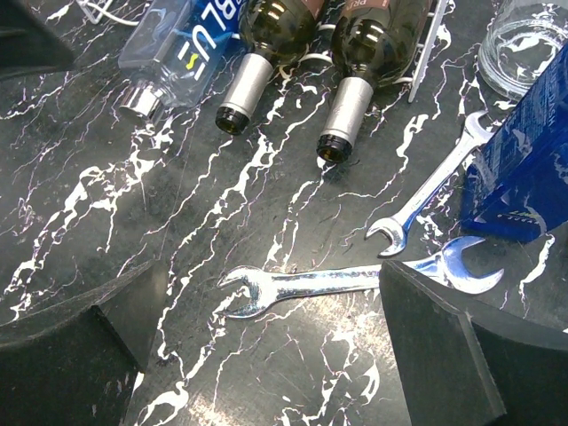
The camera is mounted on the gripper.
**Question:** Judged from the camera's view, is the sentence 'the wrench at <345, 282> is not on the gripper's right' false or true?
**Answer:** false

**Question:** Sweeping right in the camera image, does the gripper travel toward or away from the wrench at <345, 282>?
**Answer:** toward

